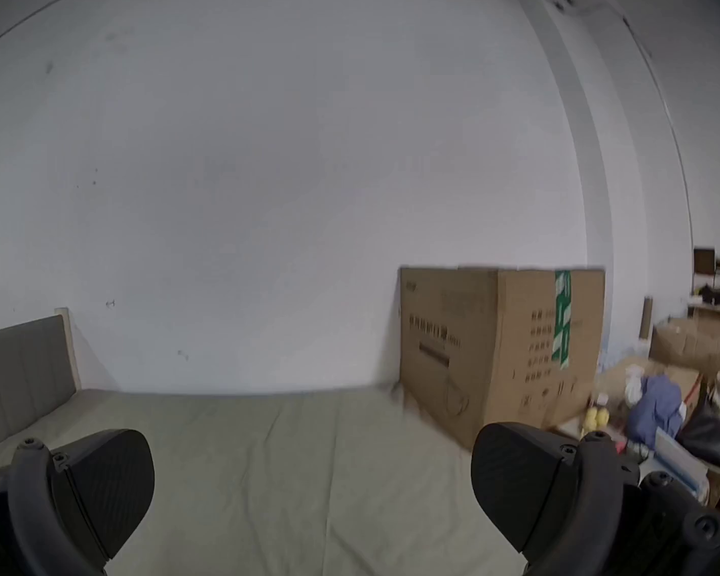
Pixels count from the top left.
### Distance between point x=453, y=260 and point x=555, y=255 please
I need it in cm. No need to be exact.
approx 77 cm

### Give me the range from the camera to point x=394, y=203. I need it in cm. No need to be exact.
Roughly 119 cm.

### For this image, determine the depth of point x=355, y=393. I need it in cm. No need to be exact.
Estimated at 112 cm.

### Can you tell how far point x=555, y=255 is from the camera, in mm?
I'd say 1479 mm.

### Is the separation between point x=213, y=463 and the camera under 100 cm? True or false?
True

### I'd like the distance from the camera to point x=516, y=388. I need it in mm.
Somewhere near 677 mm.

